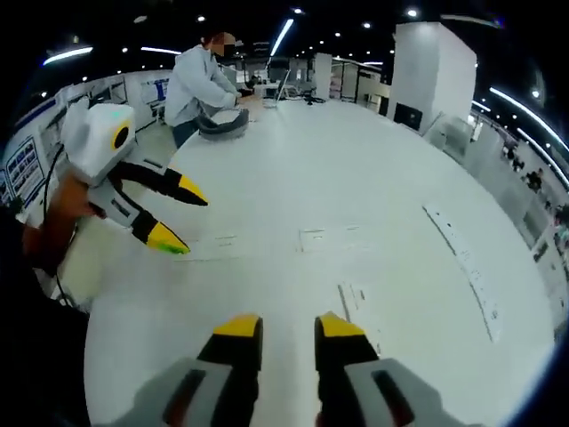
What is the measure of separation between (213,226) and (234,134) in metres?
0.356

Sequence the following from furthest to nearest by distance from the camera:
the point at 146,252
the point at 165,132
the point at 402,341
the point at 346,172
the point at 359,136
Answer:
the point at 165,132
the point at 359,136
the point at 346,172
the point at 146,252
the point at 402,341

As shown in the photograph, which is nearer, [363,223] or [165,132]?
[363,223]

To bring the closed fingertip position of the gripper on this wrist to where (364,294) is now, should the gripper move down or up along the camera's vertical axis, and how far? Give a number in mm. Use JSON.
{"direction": "down", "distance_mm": 21}

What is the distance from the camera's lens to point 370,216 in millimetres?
275

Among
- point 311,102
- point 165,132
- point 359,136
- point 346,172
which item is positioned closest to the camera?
point 346,172

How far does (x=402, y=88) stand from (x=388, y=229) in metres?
2.955

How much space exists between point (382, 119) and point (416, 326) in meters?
1.245

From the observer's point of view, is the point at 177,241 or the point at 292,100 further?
the point at 292,100

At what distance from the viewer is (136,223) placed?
0.139 m

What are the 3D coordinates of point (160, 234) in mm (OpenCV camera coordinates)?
(-124, 8, 155)

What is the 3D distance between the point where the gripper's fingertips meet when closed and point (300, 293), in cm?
6.1

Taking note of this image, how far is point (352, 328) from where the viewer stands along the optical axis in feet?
0.274

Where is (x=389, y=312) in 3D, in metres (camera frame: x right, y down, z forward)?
(0.114, 0.095, 0.168)

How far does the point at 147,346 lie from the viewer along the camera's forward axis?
0.407 ft

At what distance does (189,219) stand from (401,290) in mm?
307

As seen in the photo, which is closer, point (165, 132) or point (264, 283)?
point (264, 283)

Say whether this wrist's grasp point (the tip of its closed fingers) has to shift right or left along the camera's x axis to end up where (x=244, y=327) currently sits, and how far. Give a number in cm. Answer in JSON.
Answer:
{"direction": "left", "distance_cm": 3.4}

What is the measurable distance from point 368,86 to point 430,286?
6201mm

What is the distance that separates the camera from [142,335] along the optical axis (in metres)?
0.131

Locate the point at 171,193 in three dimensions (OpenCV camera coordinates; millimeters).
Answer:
(-139, -39, 194)

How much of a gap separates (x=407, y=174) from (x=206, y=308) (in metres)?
0.505

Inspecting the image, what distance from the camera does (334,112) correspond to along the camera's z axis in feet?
2.956

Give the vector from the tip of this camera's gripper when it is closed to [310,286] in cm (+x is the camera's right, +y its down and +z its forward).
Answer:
(1.5, 1.0, 6.5)

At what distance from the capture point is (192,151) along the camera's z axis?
0.445 metres

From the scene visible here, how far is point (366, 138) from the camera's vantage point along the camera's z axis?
0.578m

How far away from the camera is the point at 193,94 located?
68.7 centimetres
